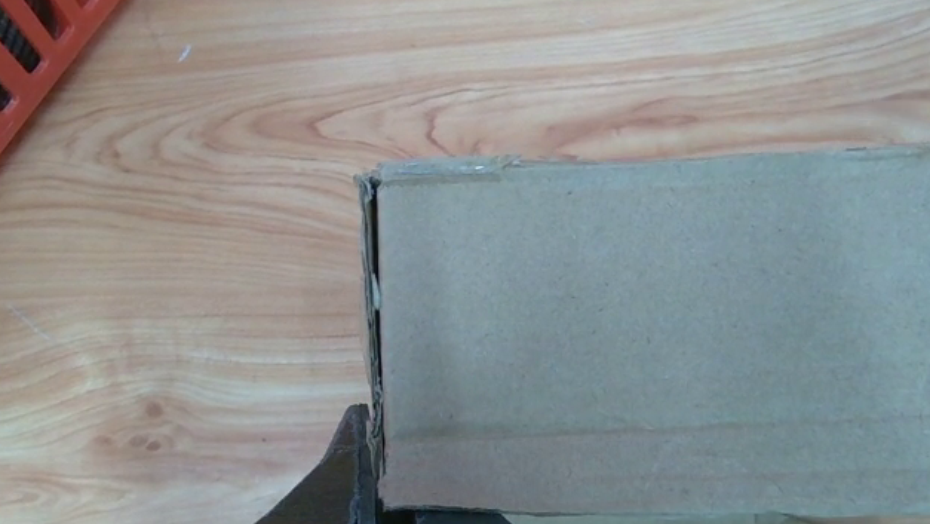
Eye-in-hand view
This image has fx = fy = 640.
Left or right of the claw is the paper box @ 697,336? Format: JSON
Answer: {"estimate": "right"}
